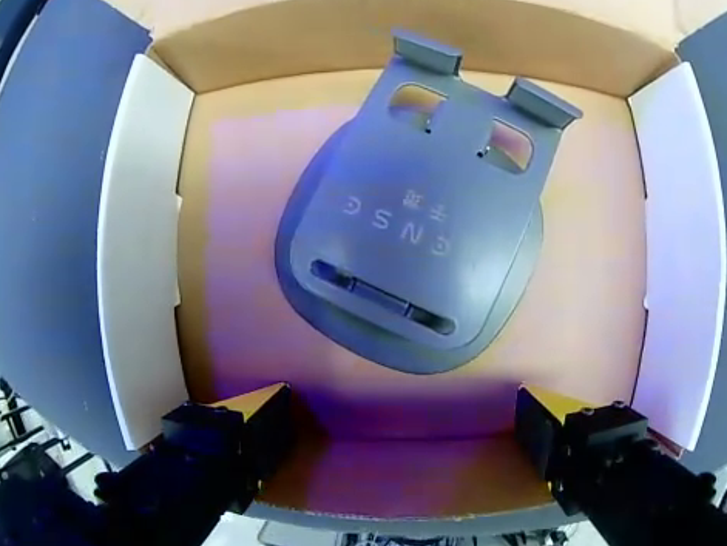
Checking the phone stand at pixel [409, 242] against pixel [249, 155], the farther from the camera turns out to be pixel [249, 155].
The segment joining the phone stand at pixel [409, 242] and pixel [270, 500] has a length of 3.3 inches.
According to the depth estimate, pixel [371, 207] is 3.2 inches from the camera.
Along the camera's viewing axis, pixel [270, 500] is 3.0 inches out.
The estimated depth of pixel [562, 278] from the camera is 3.8 inches.
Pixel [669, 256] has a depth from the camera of 3.1 inches.
